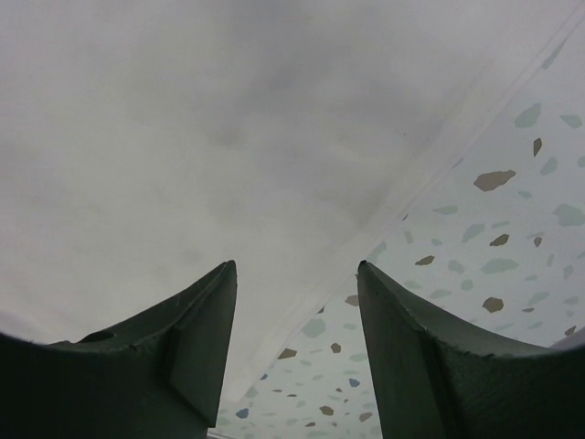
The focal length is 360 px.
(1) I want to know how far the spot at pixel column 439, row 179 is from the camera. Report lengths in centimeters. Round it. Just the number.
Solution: 21
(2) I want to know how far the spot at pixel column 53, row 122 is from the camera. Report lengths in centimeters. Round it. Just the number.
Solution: 18
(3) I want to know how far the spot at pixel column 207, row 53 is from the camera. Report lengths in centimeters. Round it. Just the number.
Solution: 16
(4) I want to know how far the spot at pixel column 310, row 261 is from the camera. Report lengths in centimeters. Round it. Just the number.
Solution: 24
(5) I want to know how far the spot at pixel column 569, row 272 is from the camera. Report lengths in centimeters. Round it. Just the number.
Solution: 25
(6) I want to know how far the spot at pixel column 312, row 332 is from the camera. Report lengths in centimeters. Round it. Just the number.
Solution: 29
